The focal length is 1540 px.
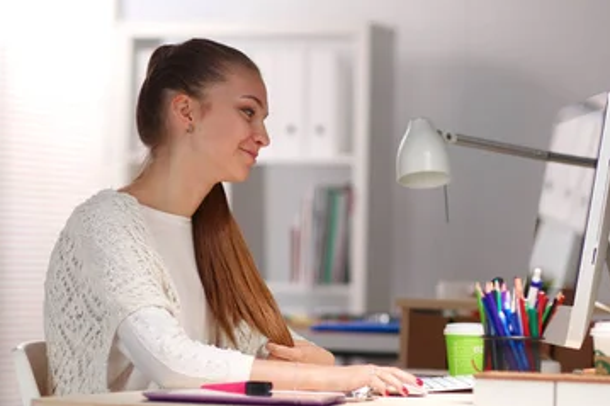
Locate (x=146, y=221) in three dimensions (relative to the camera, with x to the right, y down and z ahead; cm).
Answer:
(-25, 3, 247)

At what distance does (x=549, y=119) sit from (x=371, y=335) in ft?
3.65

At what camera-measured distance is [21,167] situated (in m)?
4.77

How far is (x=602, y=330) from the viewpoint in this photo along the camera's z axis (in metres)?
2.12

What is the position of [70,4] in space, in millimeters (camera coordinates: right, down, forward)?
(-779, -661, 5134)

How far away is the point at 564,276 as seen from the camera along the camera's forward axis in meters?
2.22

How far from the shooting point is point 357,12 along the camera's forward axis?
5.59 metres

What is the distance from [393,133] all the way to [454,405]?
11.5 feet

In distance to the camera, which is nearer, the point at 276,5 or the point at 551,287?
the point at 551,287

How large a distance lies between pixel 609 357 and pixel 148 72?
96 cm

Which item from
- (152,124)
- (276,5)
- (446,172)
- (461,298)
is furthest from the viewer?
(276,5)

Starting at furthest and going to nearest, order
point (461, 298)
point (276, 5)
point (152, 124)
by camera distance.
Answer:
point (276, 5) > point (461, 298) > point (152, 124)

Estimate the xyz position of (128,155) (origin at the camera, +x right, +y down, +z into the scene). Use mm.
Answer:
(-603, -162, 5265)

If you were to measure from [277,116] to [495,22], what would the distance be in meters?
0.86

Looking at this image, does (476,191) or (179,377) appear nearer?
(179,377)

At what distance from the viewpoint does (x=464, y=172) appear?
544cm

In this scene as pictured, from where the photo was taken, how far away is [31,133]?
4846mm

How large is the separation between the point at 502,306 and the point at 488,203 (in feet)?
11.1

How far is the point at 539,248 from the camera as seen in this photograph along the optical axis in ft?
8.01

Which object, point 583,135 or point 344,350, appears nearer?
point 583,135

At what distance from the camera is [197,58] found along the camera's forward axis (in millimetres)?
2534

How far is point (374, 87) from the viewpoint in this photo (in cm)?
546

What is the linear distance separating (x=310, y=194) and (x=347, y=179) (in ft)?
0.54
